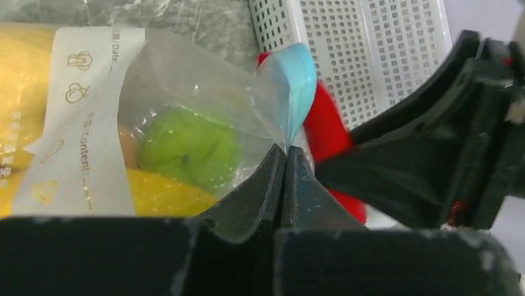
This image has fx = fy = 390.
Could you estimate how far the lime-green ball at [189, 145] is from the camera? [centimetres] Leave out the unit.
24.1
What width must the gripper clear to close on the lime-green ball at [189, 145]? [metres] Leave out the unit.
0.060
